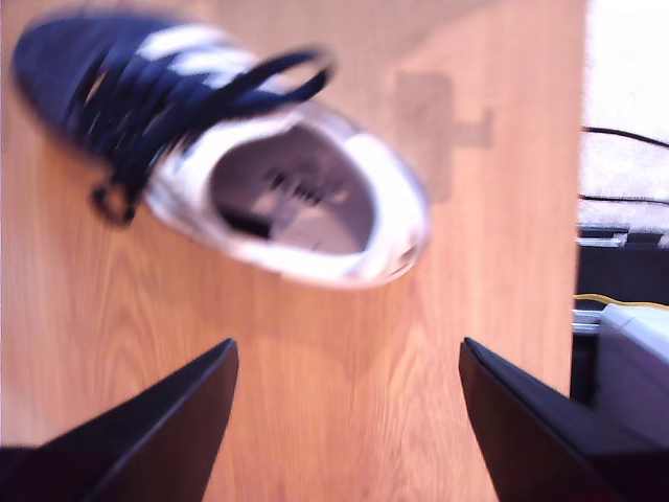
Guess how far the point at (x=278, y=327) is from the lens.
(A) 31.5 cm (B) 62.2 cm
A
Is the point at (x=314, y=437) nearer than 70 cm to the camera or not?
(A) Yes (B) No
A
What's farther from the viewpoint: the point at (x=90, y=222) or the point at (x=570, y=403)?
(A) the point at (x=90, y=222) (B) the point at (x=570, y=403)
A
